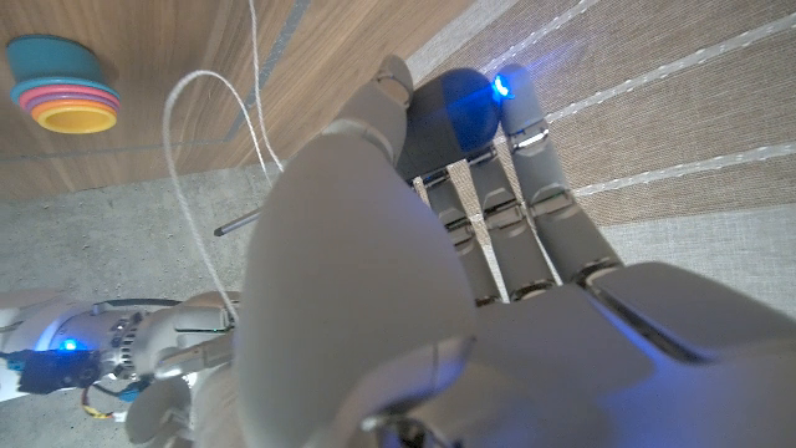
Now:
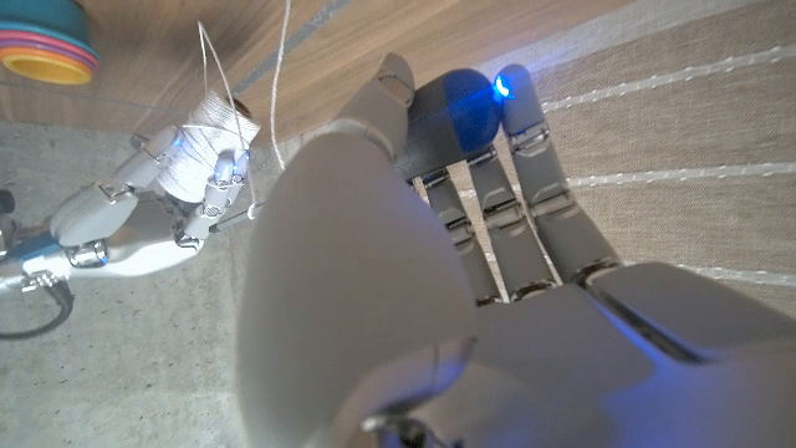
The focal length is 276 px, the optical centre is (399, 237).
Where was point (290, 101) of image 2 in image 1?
[301, 98]
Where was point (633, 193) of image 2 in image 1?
[725, 68]
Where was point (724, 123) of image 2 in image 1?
out of view
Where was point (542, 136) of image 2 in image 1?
moved
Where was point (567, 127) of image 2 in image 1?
[617, 18]
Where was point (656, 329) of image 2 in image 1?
on the gripper
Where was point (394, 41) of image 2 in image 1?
out of view
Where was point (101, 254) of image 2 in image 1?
moved
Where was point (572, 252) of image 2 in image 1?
on the gripper
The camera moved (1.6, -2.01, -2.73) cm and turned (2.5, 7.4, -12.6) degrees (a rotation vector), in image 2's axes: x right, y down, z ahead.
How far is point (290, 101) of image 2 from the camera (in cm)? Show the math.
Match in image 1: (301, 98)
Lens distortion: small, but non-square pixels can throw off triangulation
Depth: about 57.4 cm
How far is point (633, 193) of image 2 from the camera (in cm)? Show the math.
Match in image 1: (725, 68)
Lens distortion: small, but non-square pixels can throw off triangulation
Depth: about 35.7 cm
